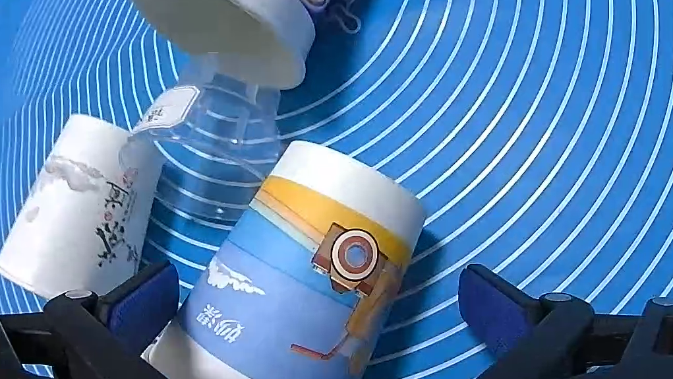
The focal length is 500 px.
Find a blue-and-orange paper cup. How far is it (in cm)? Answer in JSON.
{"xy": [302, 281], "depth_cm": 11.6}
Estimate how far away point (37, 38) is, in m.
0.34
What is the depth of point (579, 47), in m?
0.17
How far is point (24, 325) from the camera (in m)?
0.08
